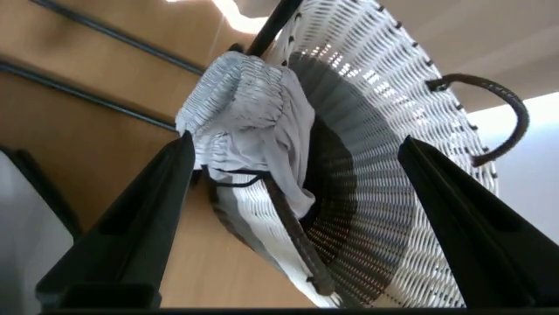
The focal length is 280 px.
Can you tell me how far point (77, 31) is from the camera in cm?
57.6

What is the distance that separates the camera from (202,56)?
0.670 meters

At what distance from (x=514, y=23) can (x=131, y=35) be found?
0.833 meters

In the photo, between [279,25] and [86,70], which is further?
[86,70]

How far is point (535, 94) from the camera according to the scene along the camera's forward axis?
29.81 inches

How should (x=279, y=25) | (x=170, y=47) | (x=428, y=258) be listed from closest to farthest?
(x=279, y=25) → (x=428, y=258) → (x=170, y=47)

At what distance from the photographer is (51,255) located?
0.412 meters

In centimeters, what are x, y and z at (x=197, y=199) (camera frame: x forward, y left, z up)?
(65.9, 18.7, -9.2)

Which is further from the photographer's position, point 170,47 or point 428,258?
point 170,47

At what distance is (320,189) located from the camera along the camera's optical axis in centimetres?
73.5

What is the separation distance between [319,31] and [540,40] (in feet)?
1.787

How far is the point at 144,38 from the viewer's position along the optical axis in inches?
24.50

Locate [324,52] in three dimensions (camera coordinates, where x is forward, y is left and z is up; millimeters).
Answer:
(497, -80, 188)

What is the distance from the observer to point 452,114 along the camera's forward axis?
427mm

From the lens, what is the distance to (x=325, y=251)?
2.279 ft

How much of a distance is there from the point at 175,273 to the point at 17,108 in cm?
45.5

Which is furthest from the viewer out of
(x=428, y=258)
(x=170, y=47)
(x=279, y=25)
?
(x=170, y=47)

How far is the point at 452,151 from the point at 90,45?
720mm

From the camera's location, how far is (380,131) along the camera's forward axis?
0.561m

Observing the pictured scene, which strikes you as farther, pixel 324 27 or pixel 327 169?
pixel 327 169

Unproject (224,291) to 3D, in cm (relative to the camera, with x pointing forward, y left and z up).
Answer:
(66.2, 12.6, -30.9)

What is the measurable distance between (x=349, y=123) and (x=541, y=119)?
1.798 ft

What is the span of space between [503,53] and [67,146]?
1.010 metres
